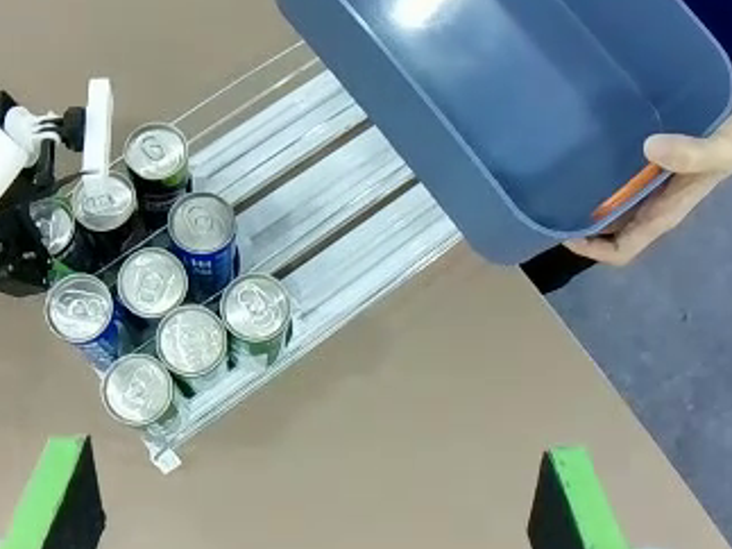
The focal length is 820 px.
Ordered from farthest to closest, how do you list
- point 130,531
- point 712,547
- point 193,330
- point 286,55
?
point 286,55 > point 712,547 > point 130,531 > point 193,330

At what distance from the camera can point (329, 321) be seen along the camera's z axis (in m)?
0.734

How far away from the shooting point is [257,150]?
771 mm

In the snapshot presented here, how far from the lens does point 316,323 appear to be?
73.2cm

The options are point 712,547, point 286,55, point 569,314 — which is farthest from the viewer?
point 569,314

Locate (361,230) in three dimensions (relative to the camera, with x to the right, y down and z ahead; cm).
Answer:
(-0.4, -4.1, 76.2)

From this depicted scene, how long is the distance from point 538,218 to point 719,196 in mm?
1527

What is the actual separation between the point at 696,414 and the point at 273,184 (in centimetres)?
131.8

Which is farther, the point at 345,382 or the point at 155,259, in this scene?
the point at 345,382

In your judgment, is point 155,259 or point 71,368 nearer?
point 155,259

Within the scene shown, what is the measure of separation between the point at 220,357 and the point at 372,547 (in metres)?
0.236

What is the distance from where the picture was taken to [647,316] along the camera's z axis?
1752 millimetres

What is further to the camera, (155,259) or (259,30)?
(259,30)

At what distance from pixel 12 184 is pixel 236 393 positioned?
0.293m

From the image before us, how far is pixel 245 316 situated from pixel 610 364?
4.232 feet

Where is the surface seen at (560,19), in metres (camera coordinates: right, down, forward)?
(0.147, -0.187, 0.576)

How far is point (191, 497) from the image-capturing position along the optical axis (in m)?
0.681

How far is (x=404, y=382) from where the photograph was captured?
2.402 feet

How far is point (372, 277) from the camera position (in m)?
0.751

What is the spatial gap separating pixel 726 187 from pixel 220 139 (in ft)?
4.929

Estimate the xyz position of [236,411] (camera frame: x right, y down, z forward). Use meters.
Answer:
(-0.113, 0.122, 0.708)

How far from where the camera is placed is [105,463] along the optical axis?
2.228ft

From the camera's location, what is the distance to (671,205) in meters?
0.498
